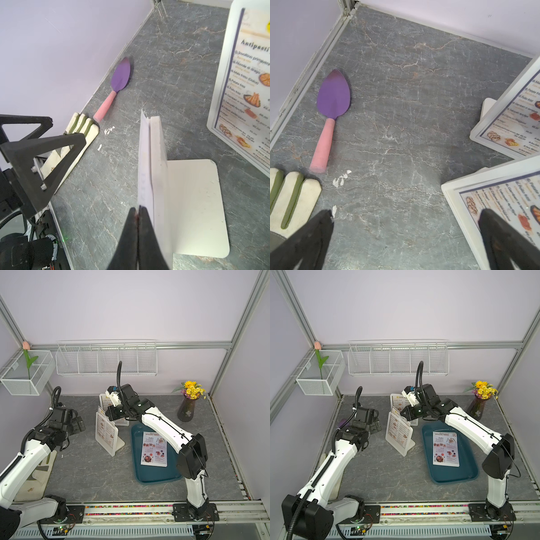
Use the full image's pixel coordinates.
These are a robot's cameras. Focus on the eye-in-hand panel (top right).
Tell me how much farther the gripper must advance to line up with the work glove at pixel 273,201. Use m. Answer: 0.126
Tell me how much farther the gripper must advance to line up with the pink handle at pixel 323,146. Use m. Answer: 0.177
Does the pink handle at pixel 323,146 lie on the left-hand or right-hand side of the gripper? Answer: left
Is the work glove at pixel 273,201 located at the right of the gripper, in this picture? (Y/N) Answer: N.
